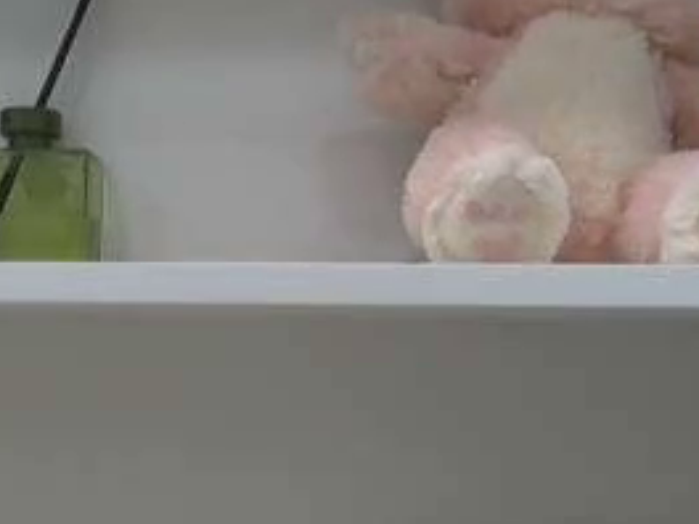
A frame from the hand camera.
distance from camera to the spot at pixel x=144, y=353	68.2 cm
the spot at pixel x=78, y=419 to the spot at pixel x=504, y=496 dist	28.5 cm
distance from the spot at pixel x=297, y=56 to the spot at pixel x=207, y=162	9.2 cm
